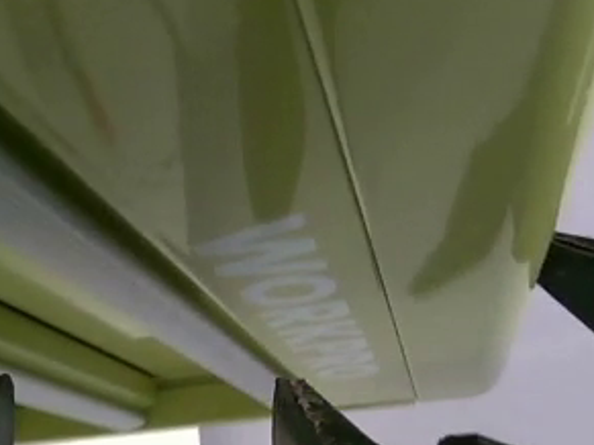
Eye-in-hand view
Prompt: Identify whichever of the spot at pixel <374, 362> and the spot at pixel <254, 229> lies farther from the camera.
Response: The spot at pixel <374, 362>.

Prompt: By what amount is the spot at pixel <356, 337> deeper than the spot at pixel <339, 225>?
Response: 6.7cm.

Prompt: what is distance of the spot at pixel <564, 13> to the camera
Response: 7.8cm.

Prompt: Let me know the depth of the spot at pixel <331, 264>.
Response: 13.3cm.

